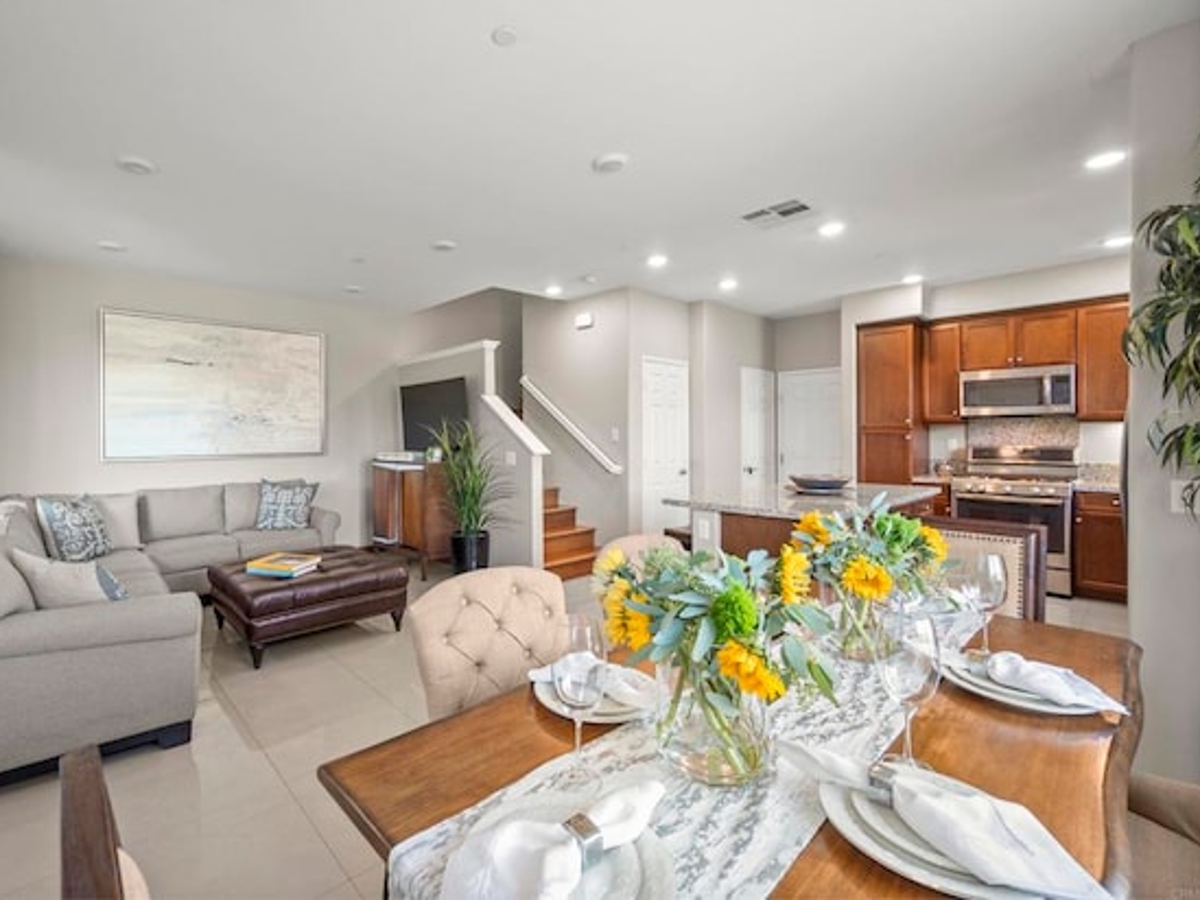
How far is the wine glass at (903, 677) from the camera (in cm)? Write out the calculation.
Edges: (907, 609), (907, 765)
True span: about 26.7 cm
Span in pixels = 765 - 609 = 156 px
Focal length: about 600 px
Depth = focal length * true span / span in pixels = 600 * 26.7 / 156 = 102.7 cm
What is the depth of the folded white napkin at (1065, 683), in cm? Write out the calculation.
Edges: (986, 666), (1127, 712)
True span: about 32.1 cm
Span in pixels = sqrt((1127 - 986)^2 + (712 - 666)^2) = 148 px
Depth = focal length * true span / span in pixels = 600 * 32.1 / 148 = 130.1 cm
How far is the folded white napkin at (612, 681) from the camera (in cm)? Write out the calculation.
Edges: (528, 672), (654, 685)
True span: about 27.5 cm
Span in pixels = sqrt((654 - 528)^2 + (685 - 672)^2) = 127 px
Depth = focal length * true span / span in pixels = 600 * 27.5 / 127 = 129.9 cm
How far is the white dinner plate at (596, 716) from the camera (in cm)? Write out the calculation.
Edges: (530, 686), (645, 711)
True span: about 23.8 cm
Span in pixels = sqrt((645 - 530)^2 + (711 - 686)^2) = 118 px
Depth = focal length * true span / span in pixels = 600 * 23.8 / 118 = 121.0 cm
